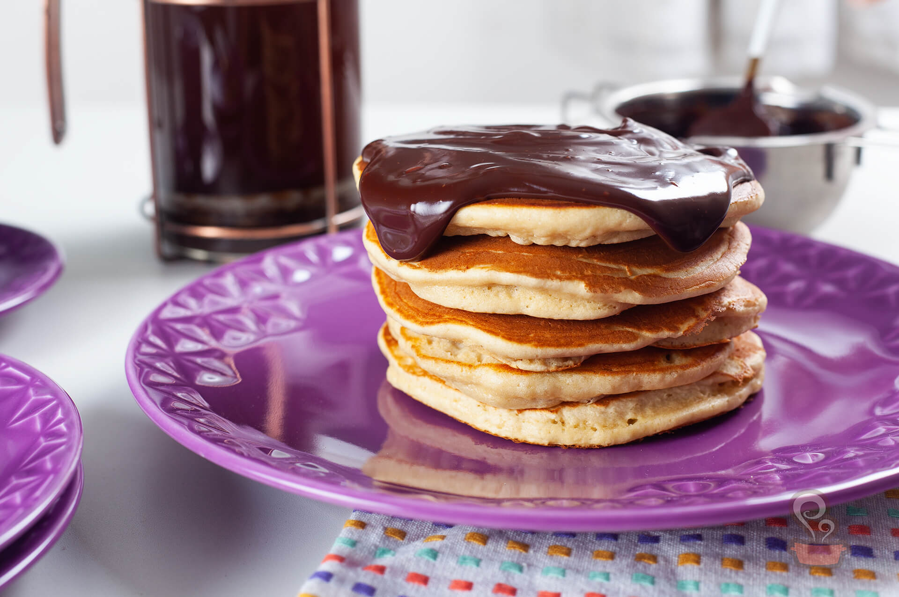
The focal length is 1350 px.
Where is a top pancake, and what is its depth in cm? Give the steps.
Position in the image: (569, 218)
Edges: (357, 186), (763, 200)
Size in the image = √((763 − 357)² + (200 − 186)²) = 406 px
Physical size ≈ 11.9 cm
Distance = focal length × physical size / size in the image = 1350 × 11.9 / 406 = 39.6 cm
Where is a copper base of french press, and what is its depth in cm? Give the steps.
Position in the image: (241, 236)
Edges: (157, 245), (363, 220)
Size in the image = √((363 − 157)² + (245 − 220)²) = 208 px
Physical size ≈ 9.0 cm
Distance = focal length × physical size / size in the image = 1350 × 9.0 / 208 = 58.4 cm
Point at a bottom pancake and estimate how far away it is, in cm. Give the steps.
Position in the image: (591, 415)
Edges: (394, 385), (761, 385)
Size in the image = 761 − 394 = 367 px
Physical size ≈ 11.4 cm
Distance = focal length × physical size / size in the image = 1350 × 11.4 / 367 = 41.9 cm
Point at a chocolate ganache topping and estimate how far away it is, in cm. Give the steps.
Position in the image: (545, 172)
Edges: (361, 180), (750, 175)
Size in the image = √((750 − 361)² + (180 − 175)²) = 389 px
Physical size ≈ 11.7 cm
Distance = focal length × physical size / size in the image = 1350 × 11.7 / 389 = 40.6 cm
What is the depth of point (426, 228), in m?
0.400
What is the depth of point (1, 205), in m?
0.694
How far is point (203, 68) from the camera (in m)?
0.543
